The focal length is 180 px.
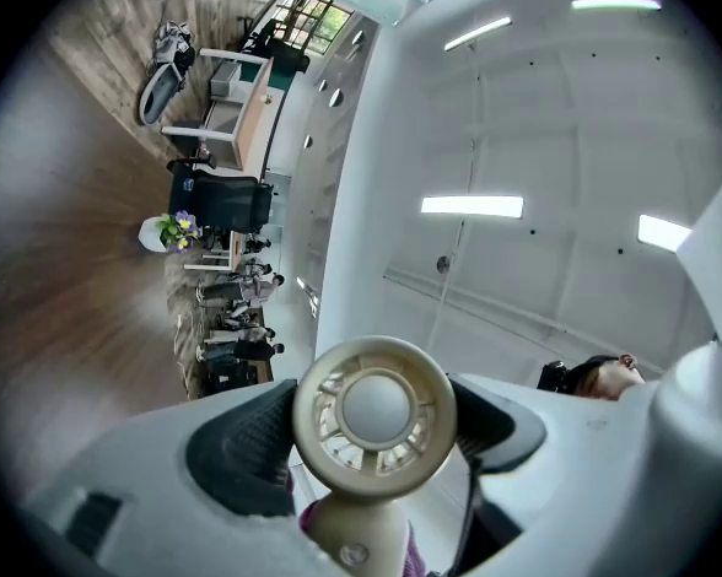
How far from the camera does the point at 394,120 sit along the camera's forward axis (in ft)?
8.954

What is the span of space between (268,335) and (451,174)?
4.913 meters

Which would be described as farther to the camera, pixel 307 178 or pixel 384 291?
pixel 307 178

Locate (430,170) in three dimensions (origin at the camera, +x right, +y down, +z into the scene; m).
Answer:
(1.291, -2.249, 3.028)

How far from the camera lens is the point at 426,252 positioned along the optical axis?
304.7 cm

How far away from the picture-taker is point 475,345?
2.188 meters

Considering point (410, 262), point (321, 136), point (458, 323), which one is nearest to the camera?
point (458, 323)

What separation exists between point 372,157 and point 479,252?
233.1cm

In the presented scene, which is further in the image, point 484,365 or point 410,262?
point 410,262

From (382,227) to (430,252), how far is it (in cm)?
98.6

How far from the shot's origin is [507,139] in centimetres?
184.0

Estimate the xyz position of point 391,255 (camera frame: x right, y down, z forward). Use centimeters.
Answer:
(59.4, -64.8, 361.4)

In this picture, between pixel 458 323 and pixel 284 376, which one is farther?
pixel 284 376

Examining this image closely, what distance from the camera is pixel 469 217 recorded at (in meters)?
2.432

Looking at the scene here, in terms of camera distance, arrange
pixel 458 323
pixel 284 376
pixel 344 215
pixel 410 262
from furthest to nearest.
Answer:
pixel 284 376 > pixel 410 262 > pixel 344 215 > pixel 458 323

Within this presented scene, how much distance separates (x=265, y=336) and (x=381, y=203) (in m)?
3.722

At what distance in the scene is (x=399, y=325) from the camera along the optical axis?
11.093ft

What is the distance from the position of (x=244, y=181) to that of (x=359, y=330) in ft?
10.366

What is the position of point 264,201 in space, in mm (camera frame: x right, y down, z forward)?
(-900, -803, 1537)

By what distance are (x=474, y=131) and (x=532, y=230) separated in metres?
1.392

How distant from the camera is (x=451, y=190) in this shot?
2.700 m

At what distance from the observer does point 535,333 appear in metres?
1.565

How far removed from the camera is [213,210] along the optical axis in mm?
1269
